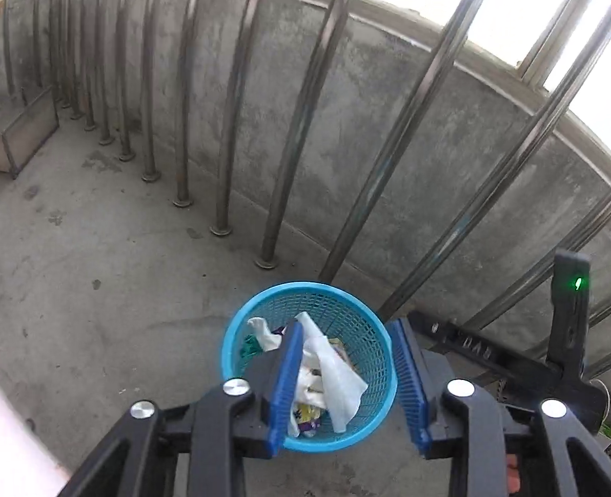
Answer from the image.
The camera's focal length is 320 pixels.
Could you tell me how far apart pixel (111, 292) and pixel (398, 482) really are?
Straight line: 0.754 m.
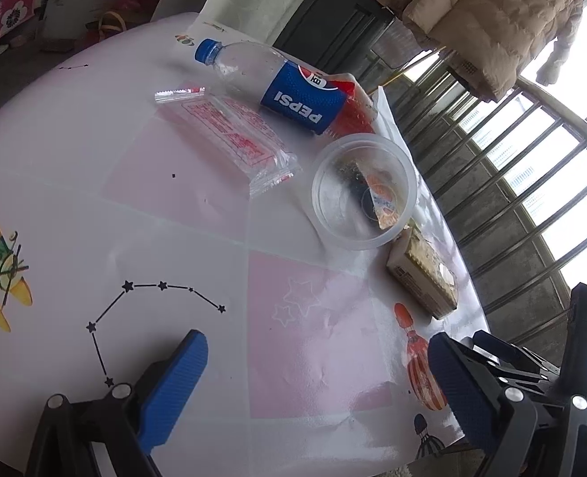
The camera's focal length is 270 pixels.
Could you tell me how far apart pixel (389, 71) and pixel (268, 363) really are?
Straight line: 1.744 m.
